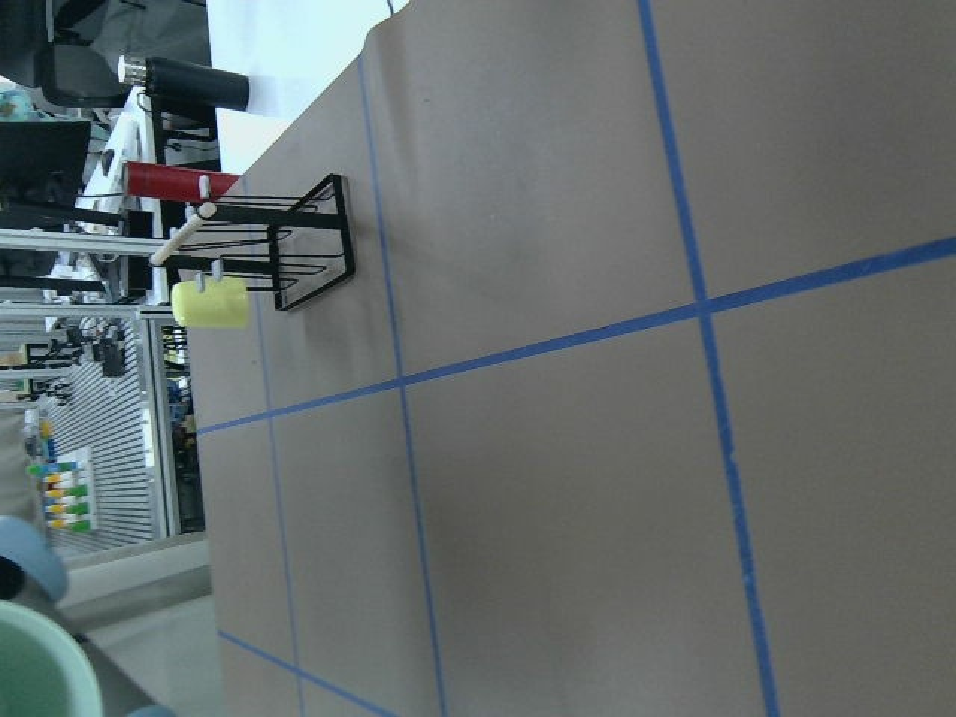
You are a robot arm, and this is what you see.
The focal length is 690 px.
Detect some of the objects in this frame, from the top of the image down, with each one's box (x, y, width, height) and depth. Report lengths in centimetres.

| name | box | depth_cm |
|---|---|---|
| black cylindrical bottle | [118, 55, 131, 56] | 129.2 |
| black wire rack | [170, 175, 186, 136] | 99.3 |
| yellow cup | [172, 276, 77, 53] | 90.9 |

